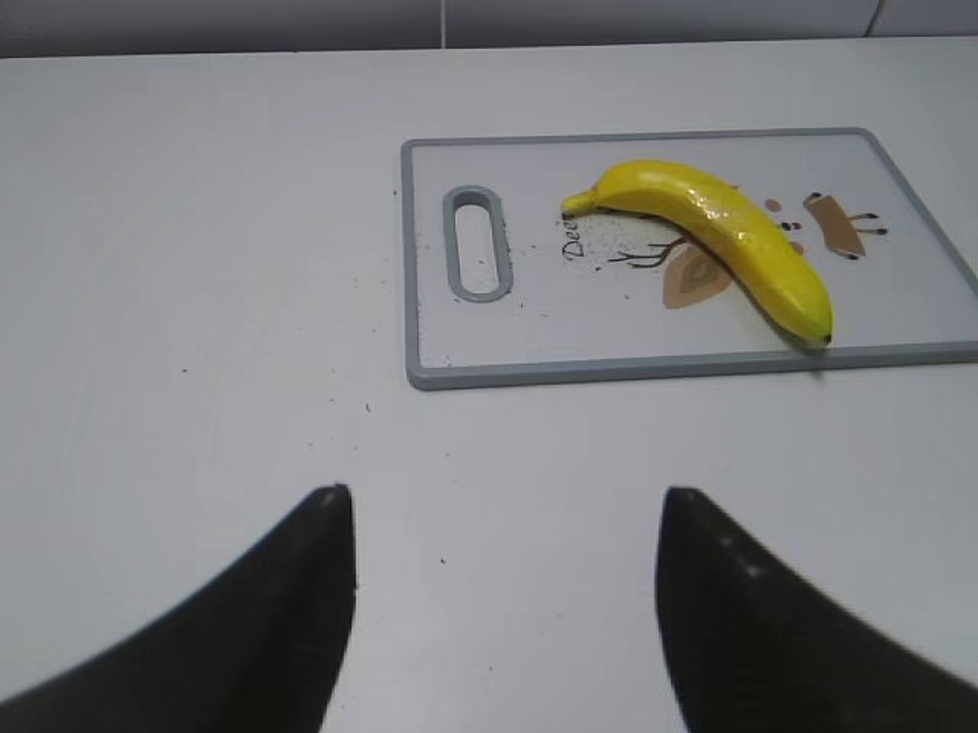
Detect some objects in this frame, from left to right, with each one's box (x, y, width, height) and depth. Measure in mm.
- gray cutting board: [402, 128, 576, 261]; 457 mm
- yellow banana: [562, 160, 271, 185]; 470 mm

